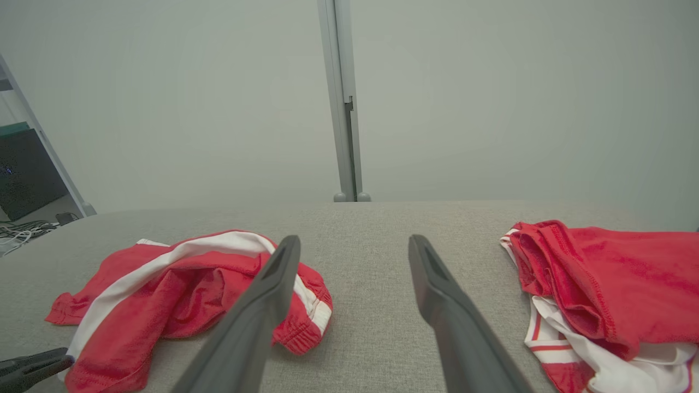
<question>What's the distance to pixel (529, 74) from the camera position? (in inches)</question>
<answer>23.3</answer>
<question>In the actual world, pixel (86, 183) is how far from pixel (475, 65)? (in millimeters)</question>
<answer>1307</answer>
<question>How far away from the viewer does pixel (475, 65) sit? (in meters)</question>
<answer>0.602</answer>
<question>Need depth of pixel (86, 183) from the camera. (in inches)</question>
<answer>37.4</answer>
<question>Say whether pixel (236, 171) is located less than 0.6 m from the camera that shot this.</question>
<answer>nope</answer>
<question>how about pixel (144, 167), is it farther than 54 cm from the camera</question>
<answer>yep</answer>
